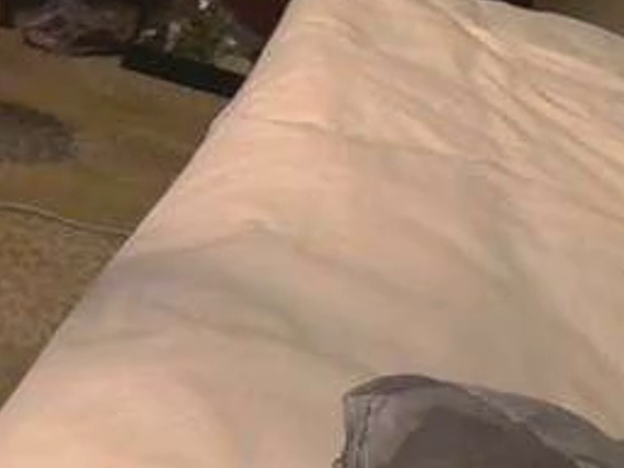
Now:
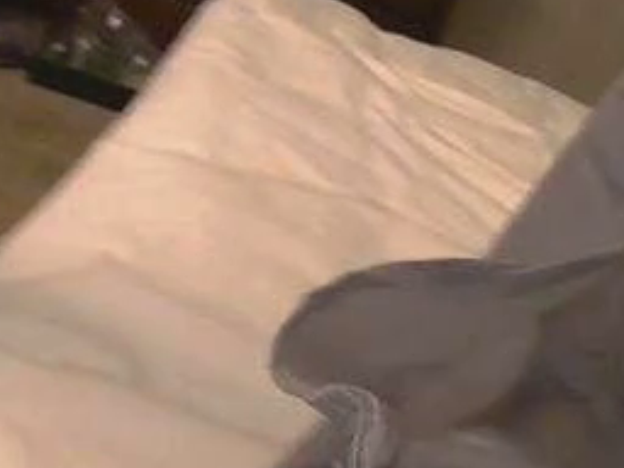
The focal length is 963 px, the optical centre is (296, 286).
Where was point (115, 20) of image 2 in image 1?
[205, 3]
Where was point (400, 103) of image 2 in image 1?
[510, 69]
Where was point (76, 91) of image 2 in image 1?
[170, 75]
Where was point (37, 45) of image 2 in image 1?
[130, 31]
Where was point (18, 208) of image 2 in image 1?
[121, 191]
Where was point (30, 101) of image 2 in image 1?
[126, 86]
